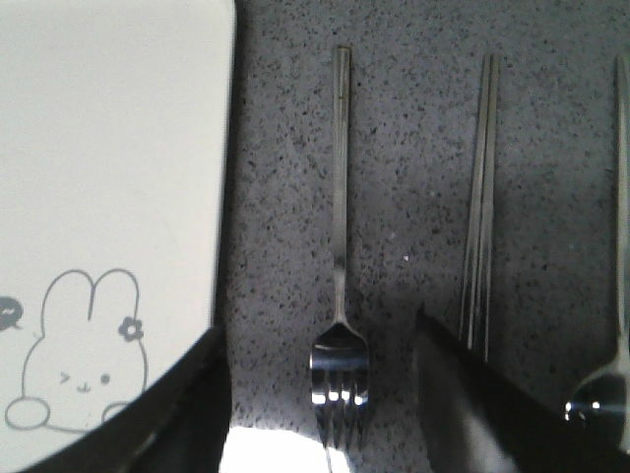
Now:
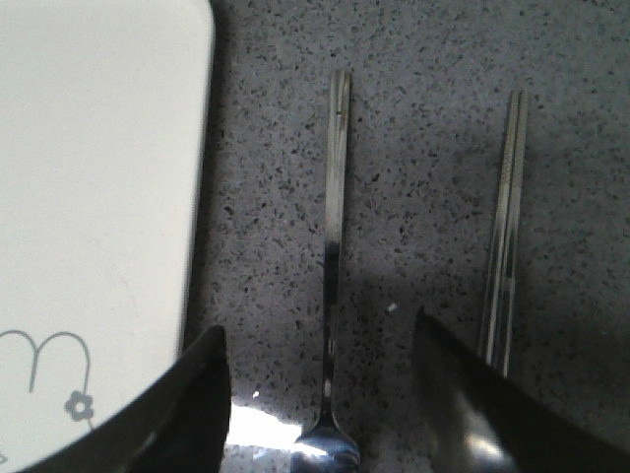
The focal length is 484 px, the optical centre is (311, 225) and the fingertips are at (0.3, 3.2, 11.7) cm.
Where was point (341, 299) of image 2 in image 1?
[348, 231]
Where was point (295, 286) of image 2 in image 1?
[310, 222]
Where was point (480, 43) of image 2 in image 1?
[457, 17]
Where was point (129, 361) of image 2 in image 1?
[172, 290]
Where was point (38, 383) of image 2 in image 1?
[96, 312]
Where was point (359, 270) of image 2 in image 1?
[363, 207]
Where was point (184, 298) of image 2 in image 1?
[217, 235]
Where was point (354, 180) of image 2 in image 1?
[356, 134]
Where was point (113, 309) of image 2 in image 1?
[157, 248]
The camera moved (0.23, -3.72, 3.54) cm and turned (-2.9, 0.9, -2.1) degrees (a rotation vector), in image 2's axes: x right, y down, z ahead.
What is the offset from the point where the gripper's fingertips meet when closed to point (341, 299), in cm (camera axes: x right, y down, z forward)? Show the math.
Match in image 1: (348, 231)
Lens distortion: small
With the camera's turn undone = (348, 231) rotated by (2.9, -0.9, 2.1) degrees = (341, 208)
Parallax in y = 208 - 299 = -91 px
Pixels from centre = 208 - 225 = -17 px
Depth = (focal length * move down - pixels from centre * move ahead) / parallax = (484 * (-3.72) - (-17) * 3.54) / (-91) = (-1800.48 - (-60.18)) / (-91) = -1740.3 / (-91) = 19.1 cm
Right of the camera = (x - centre x) * depth / focal length = (341 - 311) * 19.1 / 484 = 1.2 cm
Down from the camera = (y - centre y) * depth / focal length = (299 - 225) * 19.1 / 484 = 2.9 cm
Offset = (right, down, depth) - fingertips = (1.2, 2.9, 19.1) - (0.3, 3.2, 11.7) = (0.9, -0.3, 7.4) cm
Between the fingers? no
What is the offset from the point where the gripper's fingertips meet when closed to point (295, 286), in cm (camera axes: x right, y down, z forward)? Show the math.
Match in image 1: (310, 222)
Lens distortion: small
With the camera's turn undone = (310, 222) rotated by (2.9, -0.9, 2.1) degrees = (303, 197)
Parallax in y = 197 - 286 = -89 px
Pixels from centre = 197 - 225 = -28 px
Depth = (focal length * move down - pixels from centre * move ahead) / parallax = (484 * (-3.72) - (-28) * 3.54) / (-89) = (-1800.48 - (-99.12)) / (-89) = -1701.36 / (-89) = 19.1 cm
Right of the camera = (x - centre x) * depth / focal length = (295 - 311) * 19.1 / 484 = -0.6 cm
Down from the camera = (y - centre y) * depth / focal length = (286 - 225) * 19.1 / 484 = 2.4 cm
Offset = (right, down, depth) - fingertips = (-0.6, 2.4, 19.1) - (0.3, 3.2, 11.7) = (-0.9, -0.8, 7.4) cm
Between the fingers? no
